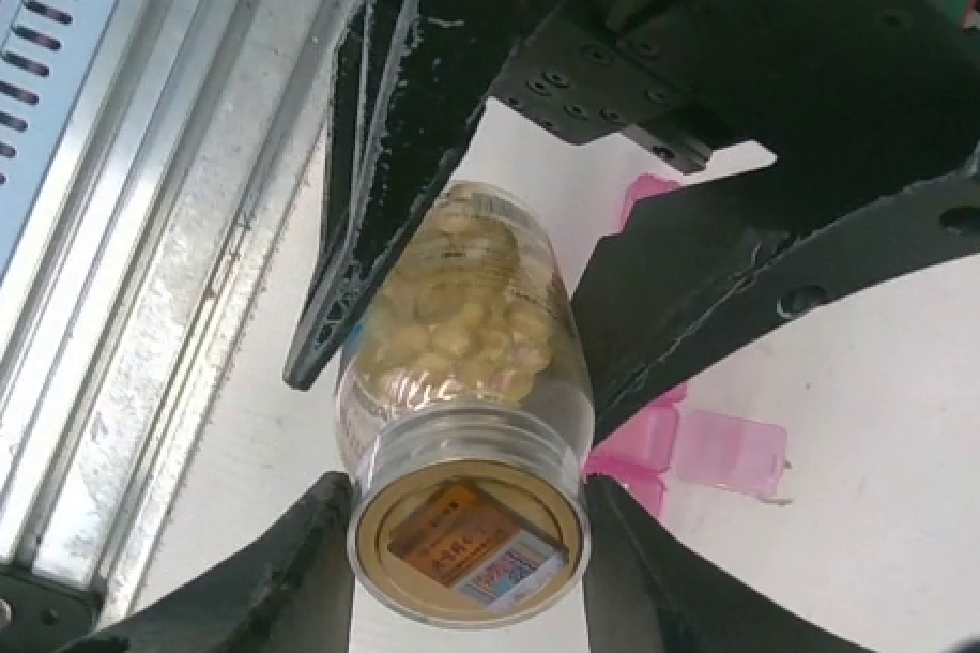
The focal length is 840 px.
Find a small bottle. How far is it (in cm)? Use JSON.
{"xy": [465, 388], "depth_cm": 13.8}
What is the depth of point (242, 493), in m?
0.323
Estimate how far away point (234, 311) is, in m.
0.322
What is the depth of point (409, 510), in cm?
12.9
